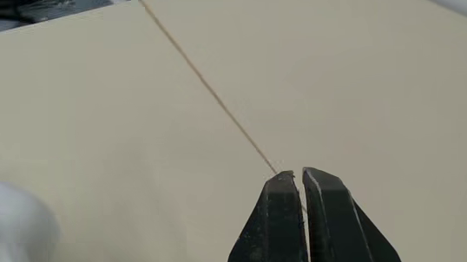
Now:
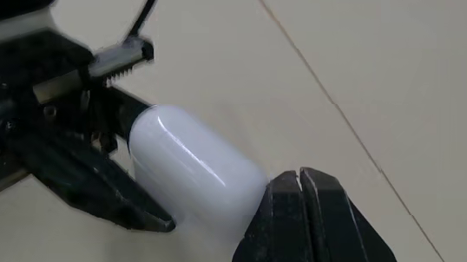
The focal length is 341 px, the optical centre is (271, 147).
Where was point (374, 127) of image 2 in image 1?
[284, 157]
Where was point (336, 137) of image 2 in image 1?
[246, 175]
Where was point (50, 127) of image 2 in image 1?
out of view
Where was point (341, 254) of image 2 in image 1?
on the gripper
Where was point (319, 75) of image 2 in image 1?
[227, 113]
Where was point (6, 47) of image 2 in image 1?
out of view
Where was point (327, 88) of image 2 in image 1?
[235, 125]
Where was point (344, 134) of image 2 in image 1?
[253, 170]
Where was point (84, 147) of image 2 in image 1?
moved
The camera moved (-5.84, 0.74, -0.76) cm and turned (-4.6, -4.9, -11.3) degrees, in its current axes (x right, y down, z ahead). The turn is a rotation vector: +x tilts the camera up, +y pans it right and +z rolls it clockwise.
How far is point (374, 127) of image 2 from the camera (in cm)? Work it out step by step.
Same point in image 1: (284, 157)
Lens distortion: small
Corrected for the turn = (284, 157) rotated by (4.6, 4.9, 11.3) degrees = (314, 135)
Disparity in x = 314 − 374 = -60 px
Pixels from centre = 314 − 271 = 43 px
Depth = (focal length × move right − pixels from centre × move ahead) / disparity = (341 × (-5.84) − 43 × (-0.76)) / (-60) = (-1991.44 − (-32.68)) / (-60) = -1958.76 / (-60) = 32.6 cm
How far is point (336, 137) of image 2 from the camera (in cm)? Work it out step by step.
Same point in image 1: (246, 175)
Lens distortion: small
Corrected for the turn = (246, 175) rotated by (4.6, 4.9, 11.3) degrees = (273, 145)
Disparity in x = 273 − 336 = -63 px
Pixels from centre = 273 − 271 = 2 px
Depth = (focal length × move right − pixels from centre × move ahead) / disparity = (341 × (-5.84) − 2 × (-0.76)) / (-63) = (-1991.44 − (-1.52)) / (-63) = -1989.92 / (-63) = 31.6 cm
